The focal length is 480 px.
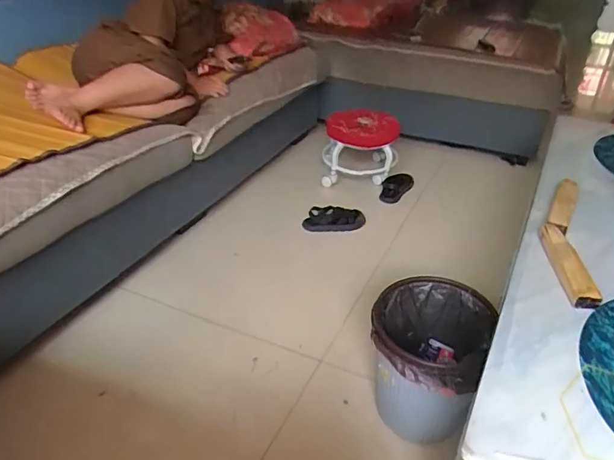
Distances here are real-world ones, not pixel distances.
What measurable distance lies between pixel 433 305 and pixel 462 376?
9.93 inches

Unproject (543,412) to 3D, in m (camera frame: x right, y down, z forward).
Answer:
(0.303, 0.235, 0.587)

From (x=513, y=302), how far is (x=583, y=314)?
0.111 meters

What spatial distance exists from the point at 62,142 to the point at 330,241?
84.7 centimetres

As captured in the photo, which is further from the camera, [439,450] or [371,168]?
[371,168]

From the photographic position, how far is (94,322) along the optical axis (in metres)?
1.353

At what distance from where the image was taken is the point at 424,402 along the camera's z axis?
0.947 meters

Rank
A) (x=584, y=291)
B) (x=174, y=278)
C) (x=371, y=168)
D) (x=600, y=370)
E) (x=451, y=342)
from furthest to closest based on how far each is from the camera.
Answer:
(x=371, y=168) → (x=174, y=278) → (x=451, y=342) → (x=584, y=291) → (x=600, y=370)

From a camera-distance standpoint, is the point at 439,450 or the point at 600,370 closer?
the point at 600,370

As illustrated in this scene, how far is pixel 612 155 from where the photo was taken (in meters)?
1.257

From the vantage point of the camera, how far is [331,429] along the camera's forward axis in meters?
1.032

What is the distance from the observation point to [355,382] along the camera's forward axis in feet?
3.623

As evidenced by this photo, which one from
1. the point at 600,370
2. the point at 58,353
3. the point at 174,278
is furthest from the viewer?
the point at 174,278

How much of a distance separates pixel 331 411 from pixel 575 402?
1.879 ft

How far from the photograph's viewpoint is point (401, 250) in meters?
1.539

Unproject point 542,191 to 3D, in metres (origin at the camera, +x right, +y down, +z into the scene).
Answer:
(0.544, -0.088, 1.061)

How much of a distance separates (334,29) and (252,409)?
2.018m

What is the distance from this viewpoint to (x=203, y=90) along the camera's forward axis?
1531 millimetres

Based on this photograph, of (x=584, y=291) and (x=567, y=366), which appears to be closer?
(x=567, y=366)

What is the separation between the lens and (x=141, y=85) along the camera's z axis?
1.345 metres

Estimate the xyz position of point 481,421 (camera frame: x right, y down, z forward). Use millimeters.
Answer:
(215, 236, 571)

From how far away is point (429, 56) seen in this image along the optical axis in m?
2.079

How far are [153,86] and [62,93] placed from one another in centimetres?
23.3
